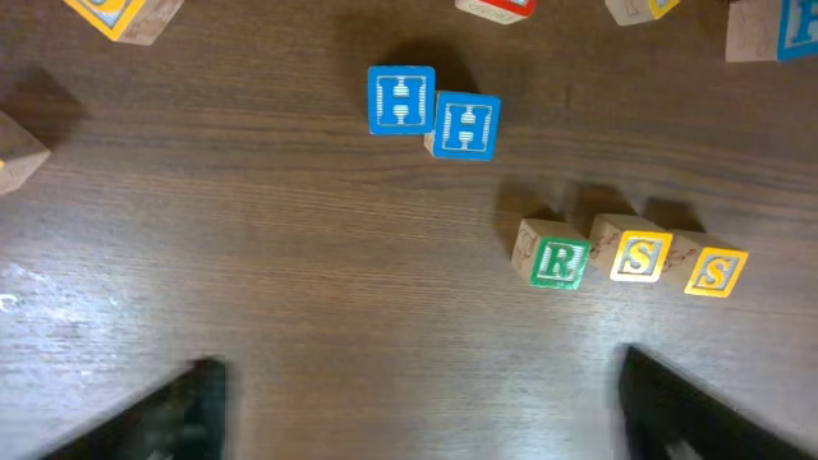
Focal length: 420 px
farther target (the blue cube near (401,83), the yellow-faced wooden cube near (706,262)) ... the yellow-faced wooden cube
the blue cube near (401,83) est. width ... 0.030 meters
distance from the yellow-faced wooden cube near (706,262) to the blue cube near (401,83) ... 0.203 meters
